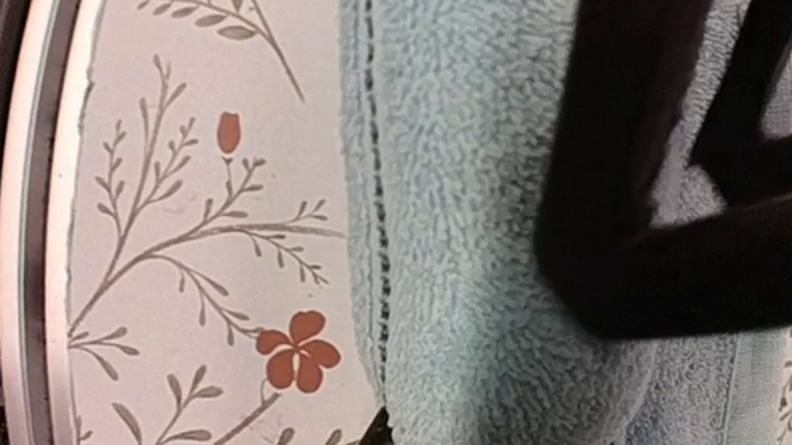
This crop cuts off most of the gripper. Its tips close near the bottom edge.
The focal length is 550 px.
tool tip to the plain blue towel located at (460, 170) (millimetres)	60
